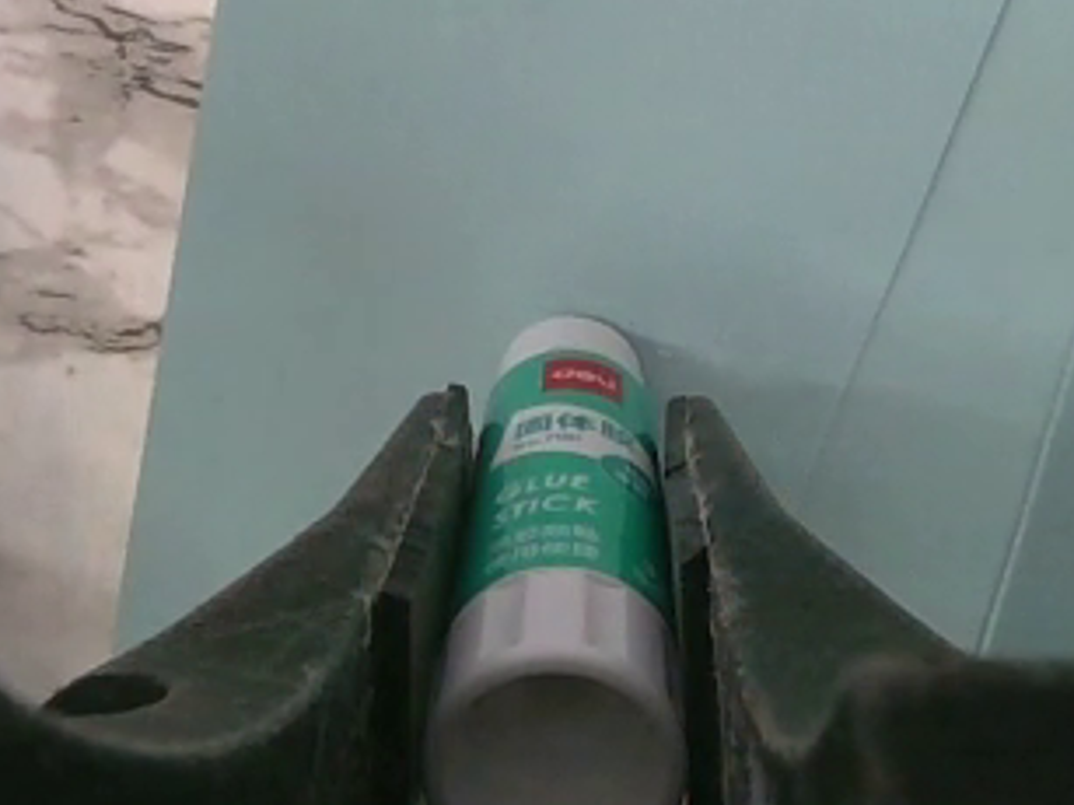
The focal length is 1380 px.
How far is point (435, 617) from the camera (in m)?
0.106
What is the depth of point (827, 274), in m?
0.163
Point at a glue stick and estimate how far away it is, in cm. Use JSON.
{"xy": [554, 596], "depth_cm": 10.4}
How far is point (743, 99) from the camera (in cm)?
16.2
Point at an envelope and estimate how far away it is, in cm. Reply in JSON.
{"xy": [666, 103], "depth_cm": 16.3}
